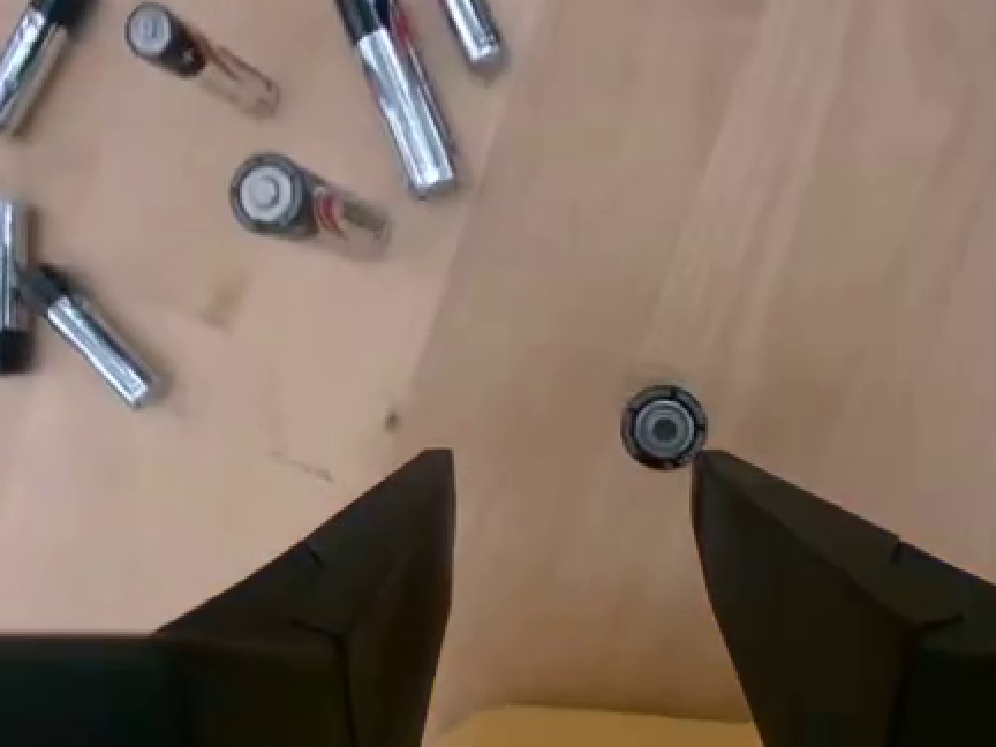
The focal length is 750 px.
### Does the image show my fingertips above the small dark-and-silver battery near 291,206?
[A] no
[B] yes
A

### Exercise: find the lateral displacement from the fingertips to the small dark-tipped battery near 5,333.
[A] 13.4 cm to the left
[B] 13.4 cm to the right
A

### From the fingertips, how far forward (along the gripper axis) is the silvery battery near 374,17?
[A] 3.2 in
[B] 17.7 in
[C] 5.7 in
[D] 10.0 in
A

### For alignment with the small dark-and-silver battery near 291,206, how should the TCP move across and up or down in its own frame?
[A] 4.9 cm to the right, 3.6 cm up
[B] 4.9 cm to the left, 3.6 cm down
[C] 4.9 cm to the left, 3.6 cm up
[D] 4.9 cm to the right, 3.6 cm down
C

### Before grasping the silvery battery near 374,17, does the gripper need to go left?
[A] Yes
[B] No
A

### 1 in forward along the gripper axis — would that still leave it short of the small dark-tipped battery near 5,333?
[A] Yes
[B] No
A

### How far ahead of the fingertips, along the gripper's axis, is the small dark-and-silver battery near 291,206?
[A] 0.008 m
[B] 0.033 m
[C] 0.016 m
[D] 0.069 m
B

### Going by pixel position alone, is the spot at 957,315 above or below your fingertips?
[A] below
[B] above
B

